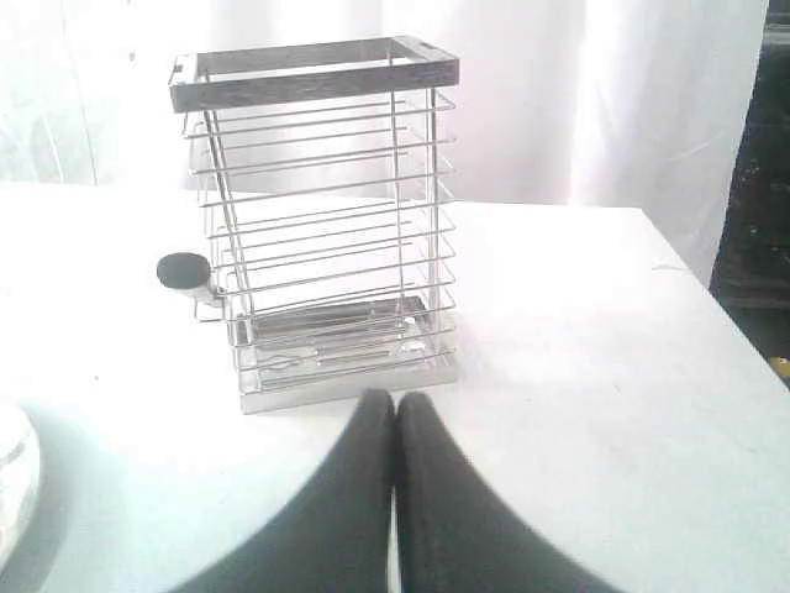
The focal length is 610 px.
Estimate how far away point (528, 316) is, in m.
0.490
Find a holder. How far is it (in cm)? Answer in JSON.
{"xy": [324, 222], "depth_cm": 65.8}
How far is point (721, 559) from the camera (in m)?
0.296
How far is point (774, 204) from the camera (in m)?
1.524
